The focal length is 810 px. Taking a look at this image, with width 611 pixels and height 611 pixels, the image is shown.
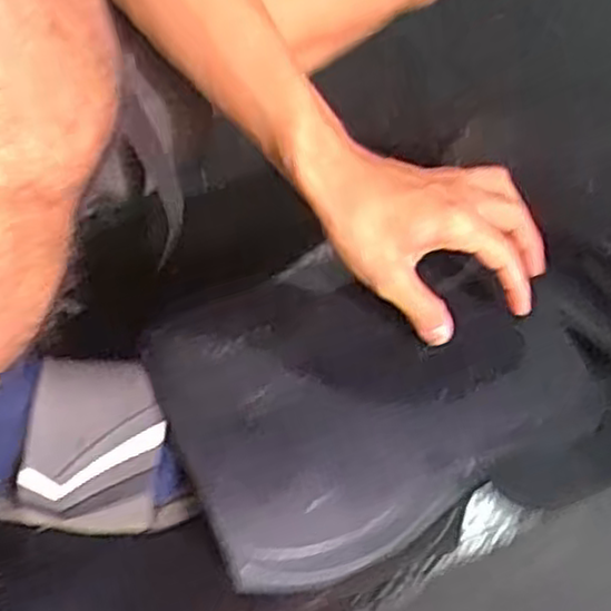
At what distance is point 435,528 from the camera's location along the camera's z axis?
1.553ft

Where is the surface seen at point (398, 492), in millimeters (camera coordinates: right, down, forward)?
(58, 115, 485)

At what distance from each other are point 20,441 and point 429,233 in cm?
26.3

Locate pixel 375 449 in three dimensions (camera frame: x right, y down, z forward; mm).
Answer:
(44, 90, 497)

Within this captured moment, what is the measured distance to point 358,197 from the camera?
0.469 m

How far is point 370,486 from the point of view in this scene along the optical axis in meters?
0.485

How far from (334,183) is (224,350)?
11.9cm

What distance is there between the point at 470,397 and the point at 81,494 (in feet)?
0.814

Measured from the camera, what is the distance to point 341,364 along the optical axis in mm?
518

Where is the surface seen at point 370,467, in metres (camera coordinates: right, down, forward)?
(0.040, 0.101, 0.491)

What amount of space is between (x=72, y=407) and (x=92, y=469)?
0.039m

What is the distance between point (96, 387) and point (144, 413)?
3.1 centimetres

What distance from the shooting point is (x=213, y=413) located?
483mm

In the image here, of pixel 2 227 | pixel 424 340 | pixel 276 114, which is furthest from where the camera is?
pixel 424 340

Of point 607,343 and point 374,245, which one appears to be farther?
point 607,343

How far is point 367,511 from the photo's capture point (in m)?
0.476

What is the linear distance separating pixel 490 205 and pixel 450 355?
9.5cm

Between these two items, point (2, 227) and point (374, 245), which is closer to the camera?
point (2, 227)

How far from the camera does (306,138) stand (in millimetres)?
464

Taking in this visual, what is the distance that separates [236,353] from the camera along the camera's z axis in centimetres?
50.2

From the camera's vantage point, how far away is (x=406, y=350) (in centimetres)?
52.4

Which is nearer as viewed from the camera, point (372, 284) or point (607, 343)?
point (372, 284)

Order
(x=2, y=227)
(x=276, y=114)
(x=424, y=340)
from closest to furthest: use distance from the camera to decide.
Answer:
1. (x=2, y=227)
2. (x=276, y=114)
3. (x=424, y=340)
